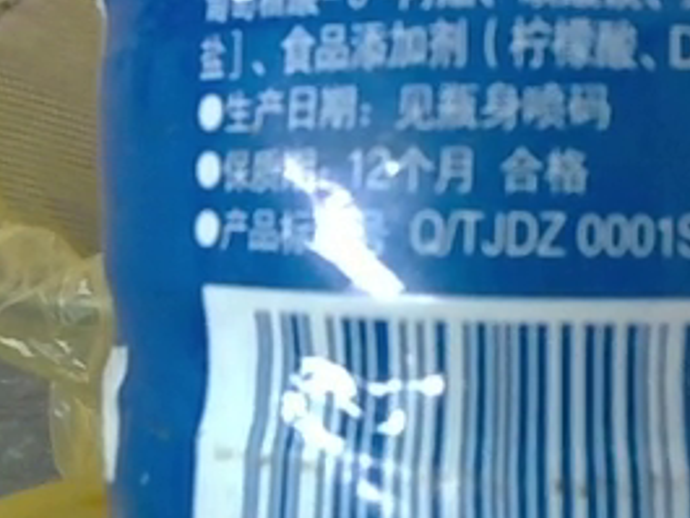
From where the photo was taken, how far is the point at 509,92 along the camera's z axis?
0.166 feet

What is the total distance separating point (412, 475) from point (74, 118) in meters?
0.372

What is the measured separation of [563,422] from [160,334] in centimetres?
2.4

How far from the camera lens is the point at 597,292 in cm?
5.1

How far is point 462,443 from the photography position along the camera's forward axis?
5.2 cm

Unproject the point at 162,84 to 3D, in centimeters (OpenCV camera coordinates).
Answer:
(-1.0, -1.0, 6.1)

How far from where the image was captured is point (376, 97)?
53 mm

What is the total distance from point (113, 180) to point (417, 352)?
2.5 cm

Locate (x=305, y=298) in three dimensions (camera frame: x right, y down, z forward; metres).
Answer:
(-0.002, 0.002, 0.055)

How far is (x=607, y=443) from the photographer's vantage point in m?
0.051

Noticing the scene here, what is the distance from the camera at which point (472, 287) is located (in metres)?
0.052

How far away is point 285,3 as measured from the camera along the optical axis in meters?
0.055

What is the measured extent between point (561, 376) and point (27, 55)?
369mm

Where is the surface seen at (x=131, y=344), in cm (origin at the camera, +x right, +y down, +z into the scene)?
(-1.2, 0.5, 6.5)

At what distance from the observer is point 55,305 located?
253mm

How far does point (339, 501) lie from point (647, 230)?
21mm

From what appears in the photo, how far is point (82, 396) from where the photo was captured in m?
0.268
